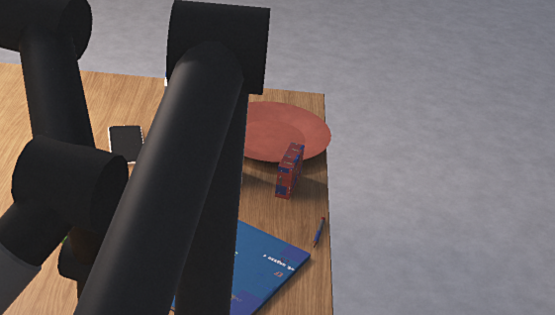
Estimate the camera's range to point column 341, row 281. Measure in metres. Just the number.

2.33

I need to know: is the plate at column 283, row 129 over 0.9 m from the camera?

yes

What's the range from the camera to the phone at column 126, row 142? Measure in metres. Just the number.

1.59

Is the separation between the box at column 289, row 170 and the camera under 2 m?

yes

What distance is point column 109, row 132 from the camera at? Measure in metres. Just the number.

1.62

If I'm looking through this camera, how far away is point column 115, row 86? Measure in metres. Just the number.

1.81

